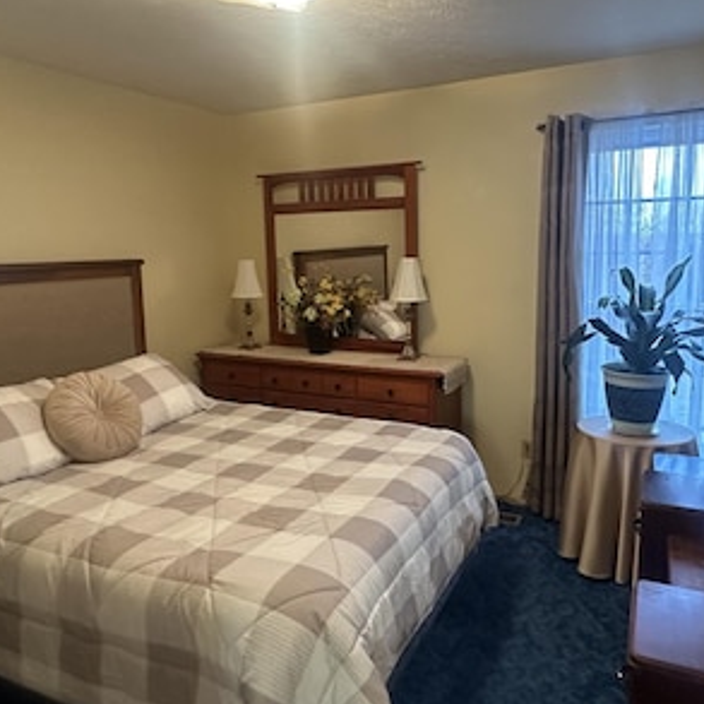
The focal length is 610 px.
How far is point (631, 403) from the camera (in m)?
2.688
